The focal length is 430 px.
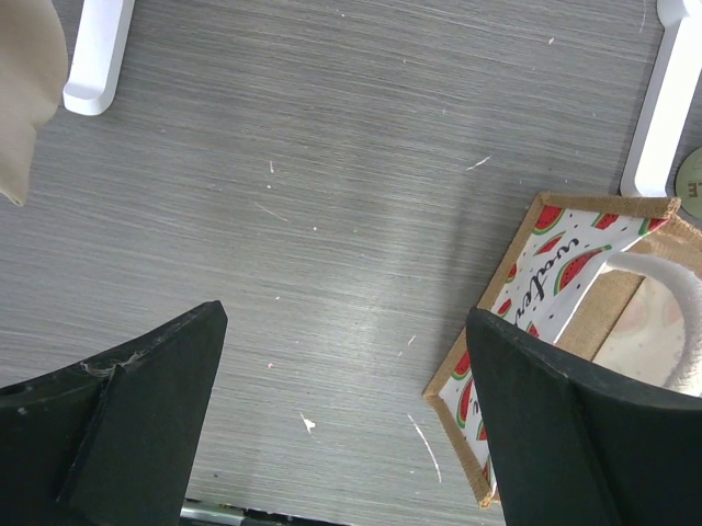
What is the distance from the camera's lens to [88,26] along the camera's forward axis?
347 millimetres

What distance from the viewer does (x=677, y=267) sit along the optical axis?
24.2 centimetres

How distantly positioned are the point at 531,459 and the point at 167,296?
0.367 meters

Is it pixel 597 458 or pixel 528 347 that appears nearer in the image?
pixel 597 458

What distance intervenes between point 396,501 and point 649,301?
29.9cm

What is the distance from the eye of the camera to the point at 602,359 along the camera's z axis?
14.84 inches

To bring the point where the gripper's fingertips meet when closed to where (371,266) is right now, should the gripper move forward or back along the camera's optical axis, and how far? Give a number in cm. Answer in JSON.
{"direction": "forward", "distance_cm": 24.8}

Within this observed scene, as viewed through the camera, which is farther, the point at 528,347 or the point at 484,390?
the point at 484,390

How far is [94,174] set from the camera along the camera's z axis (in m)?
0.382

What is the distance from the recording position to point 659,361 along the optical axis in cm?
33.3

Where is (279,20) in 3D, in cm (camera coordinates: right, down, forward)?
(-6.2, -21.2, 36.9)

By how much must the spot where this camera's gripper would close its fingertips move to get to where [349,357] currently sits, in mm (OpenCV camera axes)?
(1, 70, 258)

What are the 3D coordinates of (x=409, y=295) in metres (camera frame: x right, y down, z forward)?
(0.055, 0.028, 0.401)

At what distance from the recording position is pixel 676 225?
24.8 cm

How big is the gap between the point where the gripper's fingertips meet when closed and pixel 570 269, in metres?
0.199

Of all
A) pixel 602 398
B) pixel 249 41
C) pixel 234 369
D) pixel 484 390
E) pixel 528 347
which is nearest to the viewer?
pixel 602 398

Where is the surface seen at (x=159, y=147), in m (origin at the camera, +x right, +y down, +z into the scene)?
(-0.170, -0.105, 0.380)

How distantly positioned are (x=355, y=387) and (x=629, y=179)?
0.311 m

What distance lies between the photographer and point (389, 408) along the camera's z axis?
41.5 cm

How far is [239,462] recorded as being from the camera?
0.419 metres

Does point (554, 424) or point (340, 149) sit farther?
point (340, 149)

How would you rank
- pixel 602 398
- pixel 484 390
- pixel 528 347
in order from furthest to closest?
pixel 484 390
pixel 528 347
pixel 602 398

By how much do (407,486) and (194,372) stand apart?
37.1cm

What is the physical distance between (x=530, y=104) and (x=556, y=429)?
0.365m

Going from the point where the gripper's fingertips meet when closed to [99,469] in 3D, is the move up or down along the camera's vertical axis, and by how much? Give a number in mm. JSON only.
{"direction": "down", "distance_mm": 19}

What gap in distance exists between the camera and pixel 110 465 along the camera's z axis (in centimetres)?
7.9

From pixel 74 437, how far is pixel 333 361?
0.346 meters
